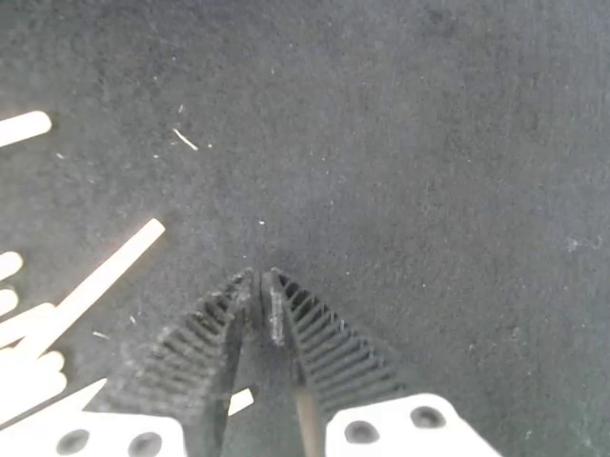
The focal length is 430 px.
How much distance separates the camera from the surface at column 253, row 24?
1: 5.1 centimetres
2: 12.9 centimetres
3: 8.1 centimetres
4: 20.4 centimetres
2: 12.9 centimetres
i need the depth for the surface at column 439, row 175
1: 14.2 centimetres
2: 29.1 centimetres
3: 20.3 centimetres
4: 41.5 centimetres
1: 14.2 centimetres
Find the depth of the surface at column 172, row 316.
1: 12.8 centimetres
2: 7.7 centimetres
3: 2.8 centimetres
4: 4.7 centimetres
1: 12.8 centimetres
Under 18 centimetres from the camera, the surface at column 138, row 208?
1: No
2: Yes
2: Yes
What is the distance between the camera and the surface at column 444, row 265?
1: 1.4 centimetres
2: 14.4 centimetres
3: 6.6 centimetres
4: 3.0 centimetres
2: 14.4 centimetres
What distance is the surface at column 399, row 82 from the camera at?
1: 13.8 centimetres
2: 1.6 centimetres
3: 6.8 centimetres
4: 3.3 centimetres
1: 13.8 centimetres
